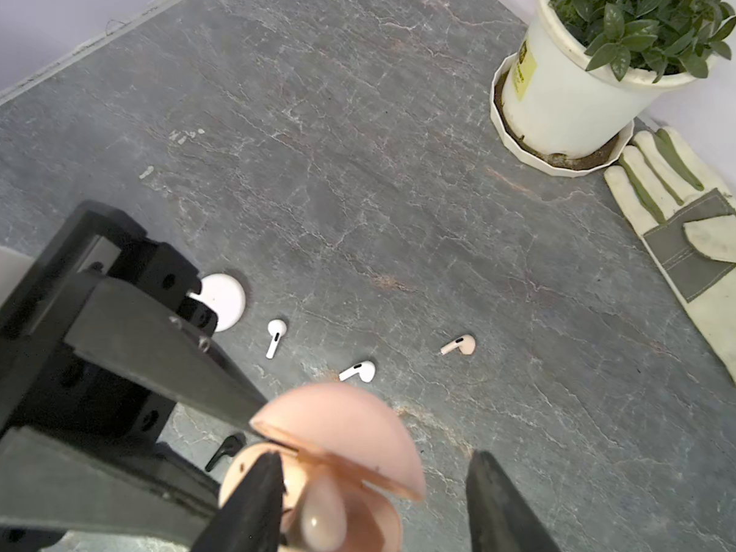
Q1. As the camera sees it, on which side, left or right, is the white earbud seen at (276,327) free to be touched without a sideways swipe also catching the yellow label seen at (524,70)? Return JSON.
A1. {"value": "left"}

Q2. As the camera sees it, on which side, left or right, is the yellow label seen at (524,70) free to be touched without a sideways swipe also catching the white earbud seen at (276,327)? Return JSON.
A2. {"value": "right"}

